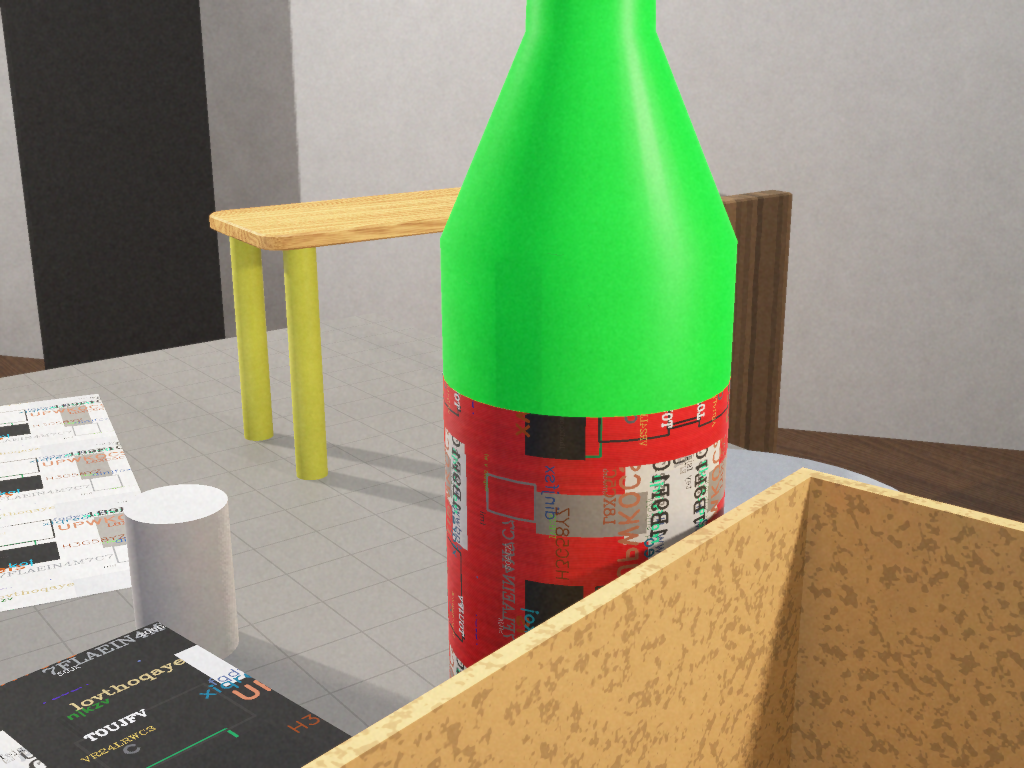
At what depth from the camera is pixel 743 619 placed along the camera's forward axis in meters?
0.32

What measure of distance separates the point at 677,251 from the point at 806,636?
12.8cm

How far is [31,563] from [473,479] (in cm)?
33.1

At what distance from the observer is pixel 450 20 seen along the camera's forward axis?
11.397ft

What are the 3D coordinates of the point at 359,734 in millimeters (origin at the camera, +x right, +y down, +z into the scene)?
(-27, 62, 216)

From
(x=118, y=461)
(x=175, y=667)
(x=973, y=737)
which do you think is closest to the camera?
(x=973, y=737)

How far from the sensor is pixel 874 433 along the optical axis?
3449 millimetres

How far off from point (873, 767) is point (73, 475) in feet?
1.54

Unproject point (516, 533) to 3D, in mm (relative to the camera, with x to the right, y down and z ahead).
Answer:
(1, 37, 303)

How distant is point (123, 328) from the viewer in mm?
3233

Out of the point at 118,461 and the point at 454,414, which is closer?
the point at 454,414

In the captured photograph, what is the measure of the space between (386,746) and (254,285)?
1.648 ft

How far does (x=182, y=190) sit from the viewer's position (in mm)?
3243

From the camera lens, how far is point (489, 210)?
290mm

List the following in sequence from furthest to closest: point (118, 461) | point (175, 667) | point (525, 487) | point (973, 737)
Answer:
point (118, 461) > point (175, 667) > point (973, 737) > point (525, 487)

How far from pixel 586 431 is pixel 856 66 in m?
3.14

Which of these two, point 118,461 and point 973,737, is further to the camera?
point 118,461

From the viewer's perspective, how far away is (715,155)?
3.36 m

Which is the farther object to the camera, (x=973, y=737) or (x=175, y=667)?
(x=175, y=667)

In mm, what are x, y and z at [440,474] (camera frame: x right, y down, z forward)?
(-39, 49, 661)

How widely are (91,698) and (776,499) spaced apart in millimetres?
217

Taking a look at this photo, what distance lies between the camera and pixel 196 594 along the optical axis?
0.46m

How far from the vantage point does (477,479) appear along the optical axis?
30.7 cm
